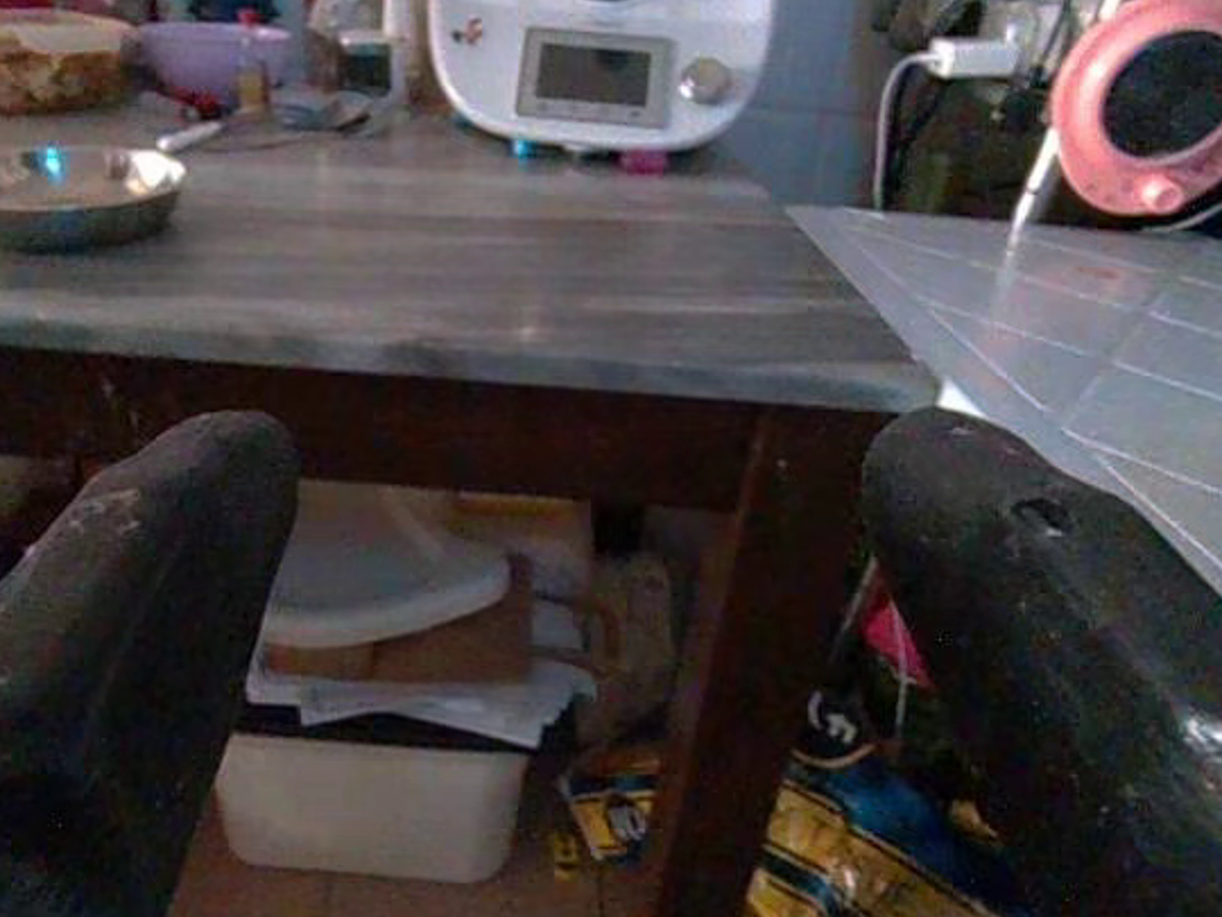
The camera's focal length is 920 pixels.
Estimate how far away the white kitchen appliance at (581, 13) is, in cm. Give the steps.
Physical size: about 27.2 cm
Edges: (428, 13), (775, 13)
Apparent size = 775 - 428 = 347 px
Distance = focal length * physical size / apparent size = 920 * 27.2 / 347 = 72.1 cm
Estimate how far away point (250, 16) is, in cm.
88.5
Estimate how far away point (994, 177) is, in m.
0.75
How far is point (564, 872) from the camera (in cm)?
98.3
